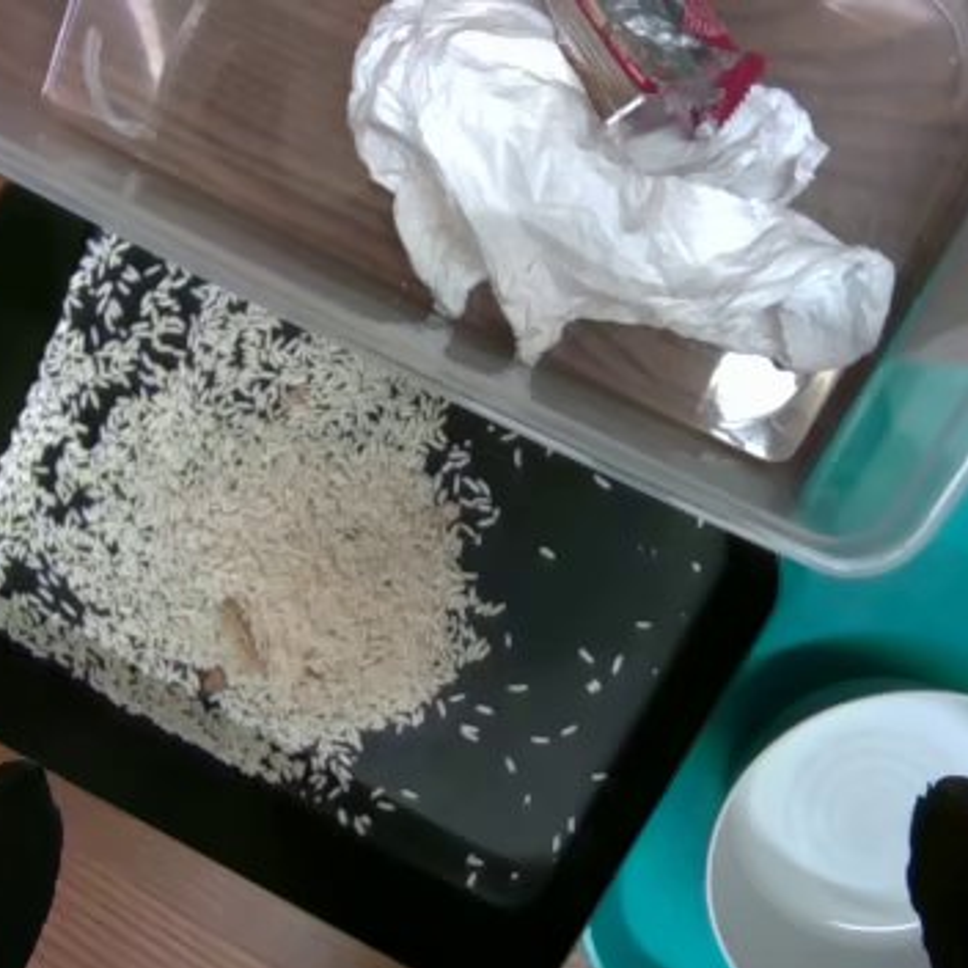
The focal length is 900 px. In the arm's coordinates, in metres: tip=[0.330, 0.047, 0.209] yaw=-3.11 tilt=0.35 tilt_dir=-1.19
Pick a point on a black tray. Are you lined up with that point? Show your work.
Black tray: at (666, 573)
Spot straight below the gripper: (565, 520)
Error right in the picture ≈ 0.036 m
Error up in the picture ≈ -0.016 m
Picture right, in the arm's axes = (cos(yaw), sin(yaw)) = (cos(-3.11), sin(-3.11)) = (-1.000, -0.032)
Picture up, in the arm's axes = (-sin(yaw), cos(yaw)) = (0.032, -1.000)
Move = error right × picture right + error up × picture up = 0.036 × (-1.000, -0.032) + (-0.016) × (0.032, -1.000) = (-0.037, 0.015) m
Target = tip + move = (0.330, 0.047) + (-0.037, 0.015) = (0.293, 0.062) m
Distance to move = √((-0.037)² + 0.015²) = 0.040 m
Lined up (within 0.02 m)? 0.040 ≥ 0.02, so no
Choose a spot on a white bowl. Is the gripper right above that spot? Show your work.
White bowl: at (807, 856)
Spot straight below the gripper: (565, 520)
Error right in the picture ≈ 0.085 m
Error up in the picture ≈ -0.111 m
Picture right, in the arm's axes = (cos(yaw), sin(yaw)) = (cos(-3.11), sin(-3.11)) = (-1.000, -0.032)
Picture up, in the arm's axes = (-sin(yaw), cos(yaw)) = (0.032, -1.000)
Move = error right × picture right + error up × picture up = 0.085 × (-1.000, -0.032) + (-0.111) × (0.032, -1.000) = (-0.089, 0.108) m
Target = tip + move = (0.330, 0.047) + (-0.089, 0.108) = (0.241, 0.155) m
Distance to move = √((-0.089)² + 0.108²) = 0.140 m
Lined up (within 0.02 m)? 0.140 ≥ 0.02, so no
